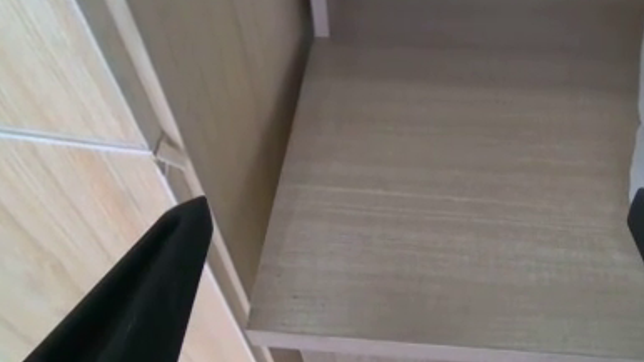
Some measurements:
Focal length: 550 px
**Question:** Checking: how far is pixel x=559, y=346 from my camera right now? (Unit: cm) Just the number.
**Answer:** 35.8

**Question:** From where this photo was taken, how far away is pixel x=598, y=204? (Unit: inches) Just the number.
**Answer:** 16.9

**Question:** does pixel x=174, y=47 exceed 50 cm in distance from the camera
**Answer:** No

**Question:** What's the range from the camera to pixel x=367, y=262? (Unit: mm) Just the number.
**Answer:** 410

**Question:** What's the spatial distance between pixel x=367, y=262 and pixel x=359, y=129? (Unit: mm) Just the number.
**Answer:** 139

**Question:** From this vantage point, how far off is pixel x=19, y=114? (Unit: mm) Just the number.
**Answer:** 342

